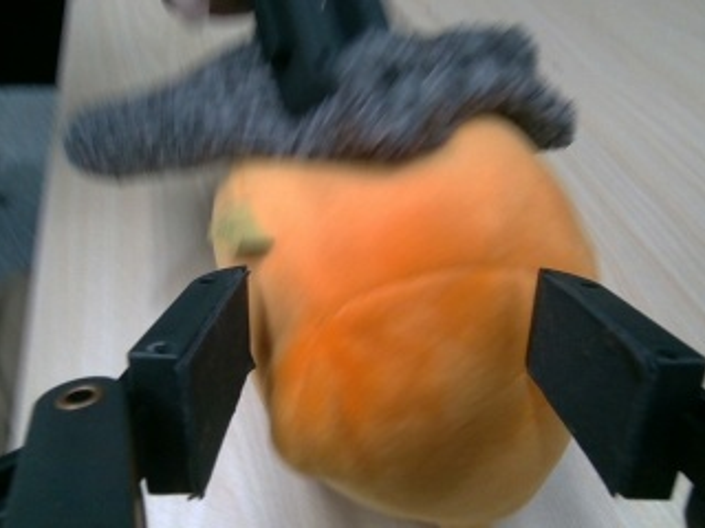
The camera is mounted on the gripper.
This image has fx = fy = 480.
Who is nearer to the camera, the spot at <602, 383> or the spot at <538, 372>?
That would be the spot at <602, 383>.

Which of the orange pumpkin at <406, 364> and the spot at <258, 408> is at the greater distance from the camera?
The spot at <258, 408>, I'd say.

From where this photo was taken, how far away is the spot at <375, 108>, in inches?
4.4 inches or so.

What's the camera depth reading for the spot at <322, 137>, in inches?
4.6 inches from the camera.

